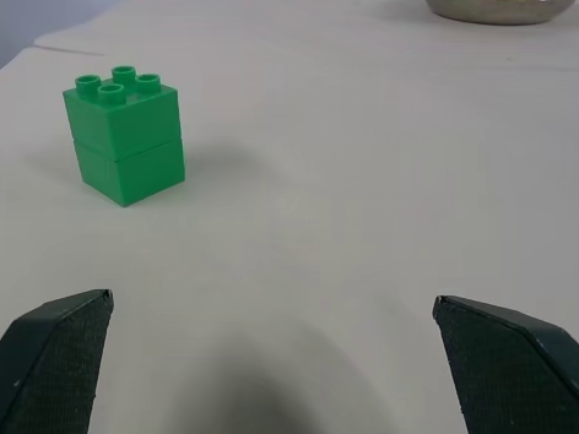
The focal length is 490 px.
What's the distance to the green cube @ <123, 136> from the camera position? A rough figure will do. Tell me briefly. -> Along the camera's viewing axis, the green cube @ <123, 136> is 20 cm out.
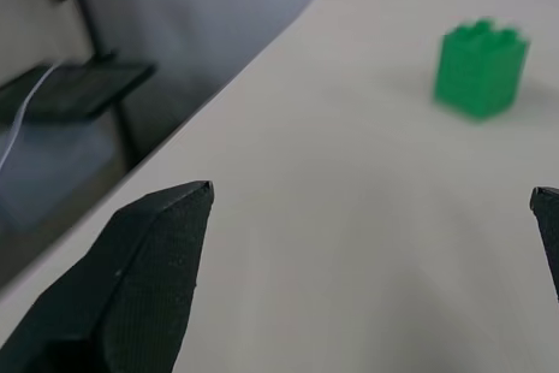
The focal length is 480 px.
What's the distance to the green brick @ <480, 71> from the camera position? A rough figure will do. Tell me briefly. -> Along the camera's viewing axis, the green brick @ <480, 71> is 25 cm out.
